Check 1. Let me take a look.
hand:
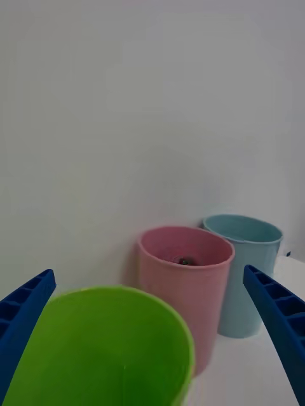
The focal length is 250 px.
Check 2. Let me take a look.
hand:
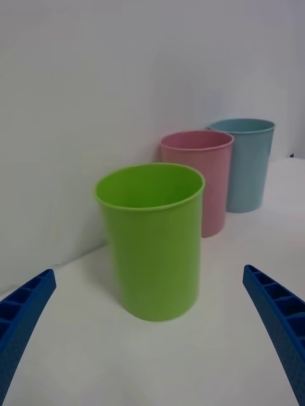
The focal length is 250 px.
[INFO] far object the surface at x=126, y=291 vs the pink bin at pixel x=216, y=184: The pink bin at pixel x=216, y=184
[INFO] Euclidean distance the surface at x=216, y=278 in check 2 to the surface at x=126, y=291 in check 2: 19 centimetres
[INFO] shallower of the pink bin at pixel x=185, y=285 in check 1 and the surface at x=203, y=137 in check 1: The pink bin at pixel x=185, y=285 in check 1
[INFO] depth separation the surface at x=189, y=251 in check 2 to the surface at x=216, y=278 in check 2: 12 centimetres
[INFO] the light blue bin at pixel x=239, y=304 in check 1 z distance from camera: 49 centimetres
